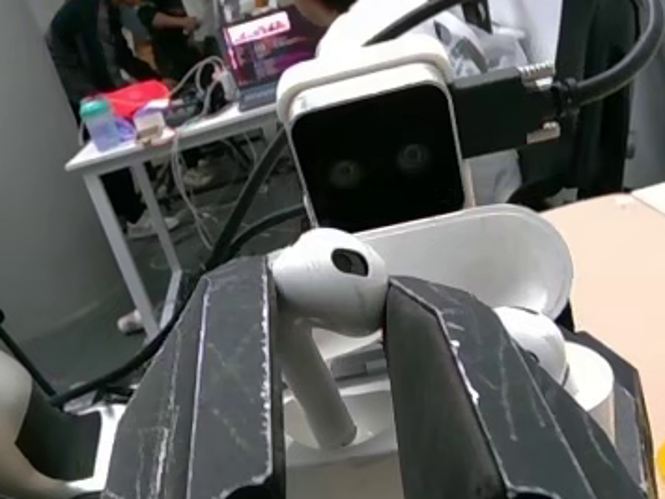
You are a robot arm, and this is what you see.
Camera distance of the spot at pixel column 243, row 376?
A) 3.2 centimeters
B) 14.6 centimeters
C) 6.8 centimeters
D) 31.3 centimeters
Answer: C
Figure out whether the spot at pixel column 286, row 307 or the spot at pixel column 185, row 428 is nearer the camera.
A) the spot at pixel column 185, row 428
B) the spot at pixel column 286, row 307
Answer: A
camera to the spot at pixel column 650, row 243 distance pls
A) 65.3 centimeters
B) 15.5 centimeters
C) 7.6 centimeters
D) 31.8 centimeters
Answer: A
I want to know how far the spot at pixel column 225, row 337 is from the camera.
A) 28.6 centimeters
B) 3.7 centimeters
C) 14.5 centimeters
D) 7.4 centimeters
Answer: D
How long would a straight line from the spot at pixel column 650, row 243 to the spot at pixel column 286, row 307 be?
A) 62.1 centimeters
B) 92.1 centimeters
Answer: A
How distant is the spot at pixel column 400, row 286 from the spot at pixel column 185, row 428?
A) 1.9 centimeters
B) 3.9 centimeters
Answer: B
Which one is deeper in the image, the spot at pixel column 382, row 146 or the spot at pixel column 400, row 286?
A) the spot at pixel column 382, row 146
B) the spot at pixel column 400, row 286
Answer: A
